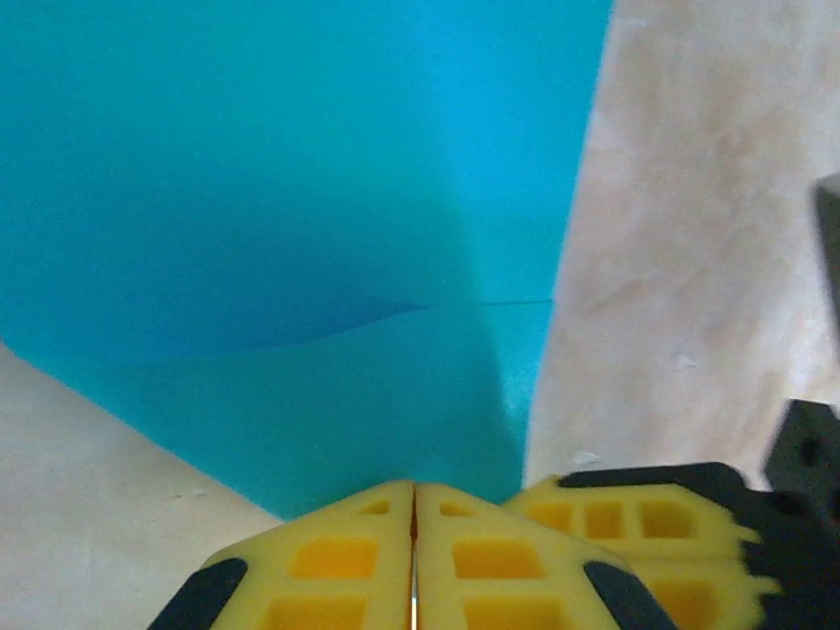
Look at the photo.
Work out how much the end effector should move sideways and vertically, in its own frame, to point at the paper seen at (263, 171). 2.3 centimeters to the left, 5.8 centimeters up
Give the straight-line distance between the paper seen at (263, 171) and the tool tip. about 6.3 centimeters
